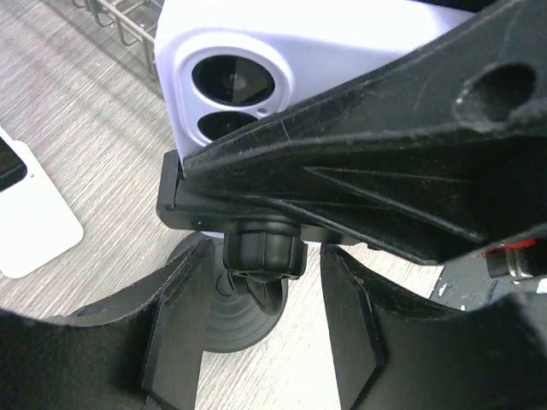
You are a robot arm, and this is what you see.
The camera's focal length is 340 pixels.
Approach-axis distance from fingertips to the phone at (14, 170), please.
Approximately 8.6 cm
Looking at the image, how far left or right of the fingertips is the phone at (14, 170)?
17.6 cm to the left
